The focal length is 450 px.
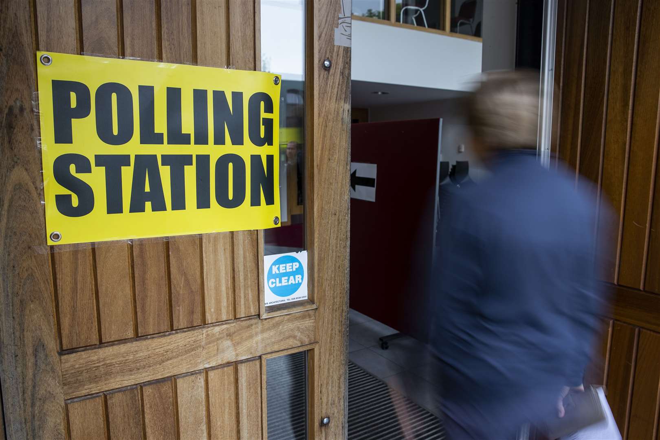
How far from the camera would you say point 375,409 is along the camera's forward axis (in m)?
2.84

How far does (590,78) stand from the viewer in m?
1.87

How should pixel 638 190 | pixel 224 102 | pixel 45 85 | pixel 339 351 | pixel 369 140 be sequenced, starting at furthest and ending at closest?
1. pixel 369 140
2. pixel 638 190
3. pixel 339 351
4. pixel 224 102
5. pixel 45 85

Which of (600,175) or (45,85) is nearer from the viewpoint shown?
(45,85)

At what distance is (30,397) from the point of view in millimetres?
1071

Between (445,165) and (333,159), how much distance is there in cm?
667

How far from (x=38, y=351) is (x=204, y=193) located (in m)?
0.54

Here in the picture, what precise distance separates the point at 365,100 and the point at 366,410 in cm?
932

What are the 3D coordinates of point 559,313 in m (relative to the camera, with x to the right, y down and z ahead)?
(0.58, 0.23, 1.13)

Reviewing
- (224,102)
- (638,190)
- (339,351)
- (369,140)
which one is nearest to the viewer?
(224,102)

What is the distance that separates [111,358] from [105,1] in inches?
34.0

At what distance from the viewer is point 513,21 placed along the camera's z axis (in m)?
2.12

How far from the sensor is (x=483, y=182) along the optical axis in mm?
1205

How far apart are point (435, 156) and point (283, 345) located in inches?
95.0

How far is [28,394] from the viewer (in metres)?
1.07

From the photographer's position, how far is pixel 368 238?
4066mm

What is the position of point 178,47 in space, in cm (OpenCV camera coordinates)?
(-38, -44, 115)

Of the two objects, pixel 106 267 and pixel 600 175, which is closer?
pixel 106 267

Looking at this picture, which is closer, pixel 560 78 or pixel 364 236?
pixel 560 78

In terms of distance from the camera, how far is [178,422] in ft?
4.08

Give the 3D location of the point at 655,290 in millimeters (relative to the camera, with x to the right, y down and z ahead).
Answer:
(1236, 268, 1723)

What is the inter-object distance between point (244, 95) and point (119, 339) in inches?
28.1

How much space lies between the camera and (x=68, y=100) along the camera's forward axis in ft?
3.43
